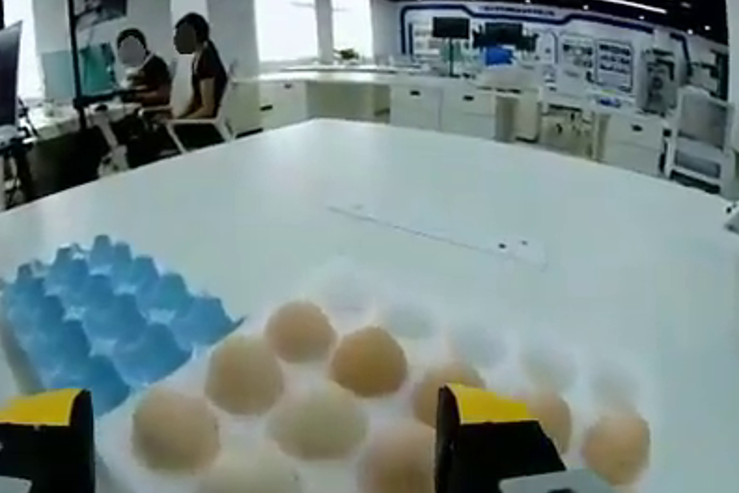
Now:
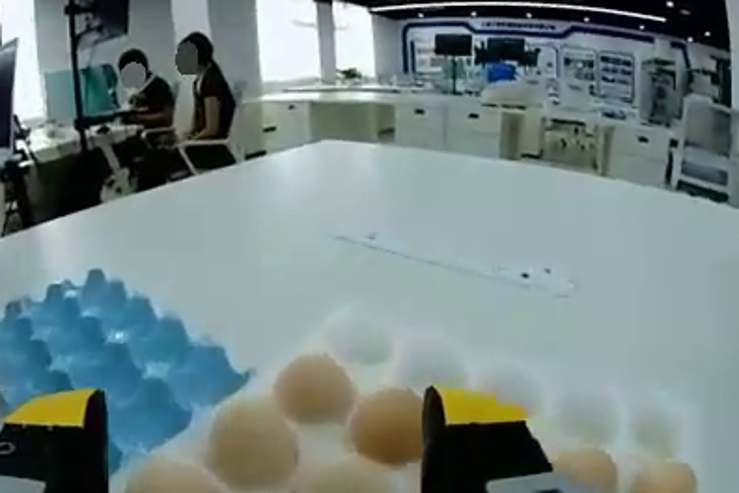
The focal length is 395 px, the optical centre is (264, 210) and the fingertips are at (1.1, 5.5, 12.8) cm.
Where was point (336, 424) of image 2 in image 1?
[319, 361]
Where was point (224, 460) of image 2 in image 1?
[220, 391]
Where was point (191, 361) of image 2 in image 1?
[191, 310]
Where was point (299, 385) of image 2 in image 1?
[287, 328]
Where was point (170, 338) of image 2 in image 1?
[172, 291]
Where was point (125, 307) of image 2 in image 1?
[131, 266]
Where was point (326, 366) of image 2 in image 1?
[311, 313]
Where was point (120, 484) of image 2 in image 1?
[127, 412]
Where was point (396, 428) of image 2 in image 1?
[371, 366]
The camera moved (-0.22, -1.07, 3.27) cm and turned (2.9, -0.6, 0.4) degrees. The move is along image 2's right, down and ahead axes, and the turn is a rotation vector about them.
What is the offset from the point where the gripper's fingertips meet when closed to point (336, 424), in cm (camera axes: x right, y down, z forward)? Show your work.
Same point in image 1: (319, 361)
Lens distortion: too large to triangulate
Depth by eye ~ 17.7 cm
Right of the camera ~ 3.7 cm
Down from the camera ~ 10.9 cm
From the fingertips = (right, down, depth) - fingertips = (3.7, 10.9, 17.7) - (1.1, 5.5, 12.8) = (2.6, 5.4, 4.9) cm
Between the fingers? no
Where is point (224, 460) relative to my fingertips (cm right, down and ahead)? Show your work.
Same point in image 1: (220, 391)
Lens distortion: too large to triangulate
Depth by eye ~ 15.9 cm
Right of the camera ~ -1.8 cm
Down from the camera ~ 11.8 cm
From the fingertips = (right, down, depth) - fingertips = (-1.8, 11.8, 15.9) - (1.1, 5.5, 12.8) = (-2.9, 6.3, 3.1) cm
Between the fingers? no
